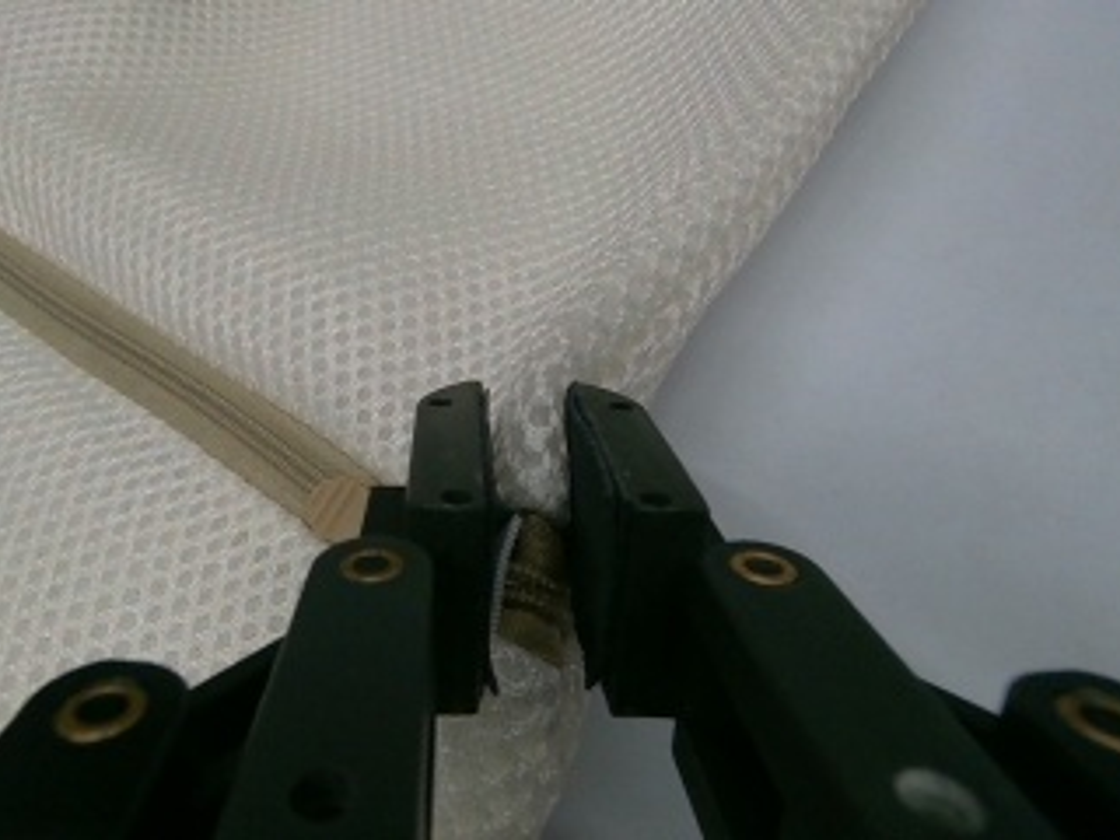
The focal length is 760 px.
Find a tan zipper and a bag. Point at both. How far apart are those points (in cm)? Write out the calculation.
Tan zipper: at (218, 411), depth ≈ 14.0 cm
Bag: at (131, 236), depth ≈ 16.7 cm
Offset across the image ≈ 4.8 cm
Depth offset = 16.7 - 14.0 = 2.7 cm
Straight-line distance = sqrt(offset across the image^2 + depth offset^2) = sqrt(4.8^2 + 2.7^2) = 5.5 cm
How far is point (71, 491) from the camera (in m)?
0.136
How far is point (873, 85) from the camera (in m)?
0.165
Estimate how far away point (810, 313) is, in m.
0.141
